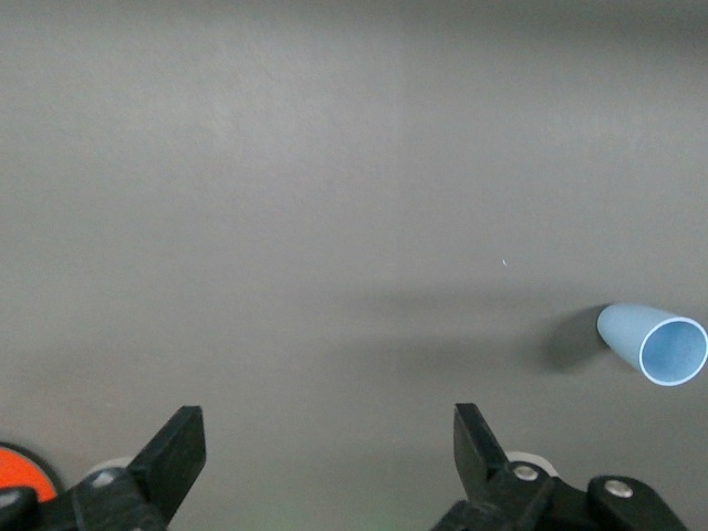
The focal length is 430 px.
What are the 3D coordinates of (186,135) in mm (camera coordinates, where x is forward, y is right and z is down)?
(499, -200, -158)

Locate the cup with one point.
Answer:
(654, 343)

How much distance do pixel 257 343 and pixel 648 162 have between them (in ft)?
1.777

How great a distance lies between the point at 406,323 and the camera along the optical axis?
554 mm

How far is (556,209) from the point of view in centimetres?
53.4

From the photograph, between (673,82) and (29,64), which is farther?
(673,82)

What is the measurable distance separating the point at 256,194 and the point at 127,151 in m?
0.156

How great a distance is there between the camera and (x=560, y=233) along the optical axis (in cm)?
54.0

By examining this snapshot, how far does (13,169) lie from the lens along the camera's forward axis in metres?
0.498

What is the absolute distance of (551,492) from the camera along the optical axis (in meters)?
0.100

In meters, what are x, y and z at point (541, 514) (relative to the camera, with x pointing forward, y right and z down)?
(0.094, 0.041, 0.054)

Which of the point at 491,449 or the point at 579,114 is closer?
the point at 491,449

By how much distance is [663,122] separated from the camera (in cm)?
51.9

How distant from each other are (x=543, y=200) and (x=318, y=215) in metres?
0.281

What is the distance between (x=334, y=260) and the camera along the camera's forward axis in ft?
1.753

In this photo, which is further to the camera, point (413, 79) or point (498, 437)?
point (498, 437)

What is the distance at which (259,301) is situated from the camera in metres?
0.540

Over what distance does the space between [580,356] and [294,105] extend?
1.607 feet
